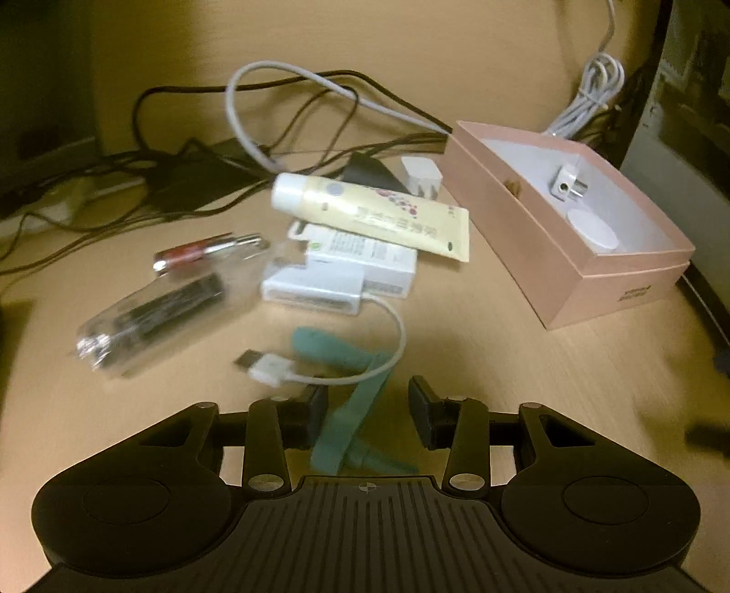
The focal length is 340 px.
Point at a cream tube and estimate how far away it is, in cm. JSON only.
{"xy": [369, 214], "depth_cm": 19.9}
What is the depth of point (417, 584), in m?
0.037
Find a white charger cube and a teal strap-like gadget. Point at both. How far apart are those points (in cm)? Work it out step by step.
White charger cube: pixel (421, 175), depth ≈ 28.6 cm
Teal strap-like gadget: pixel (351, 365), depth ≈ 17.5 cm
Gap across the image ≈ 15.6 cm
Depth gap = 28.6 - 17.5 = 11.1 cm
Distance = √(gap across the image² + depth gap²) = √(15.6² + 11.1²) = 19.1 cm
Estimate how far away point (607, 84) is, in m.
0.254
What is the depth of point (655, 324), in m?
0.220
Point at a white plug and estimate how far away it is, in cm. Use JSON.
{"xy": [568, 184], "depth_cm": 31.4}
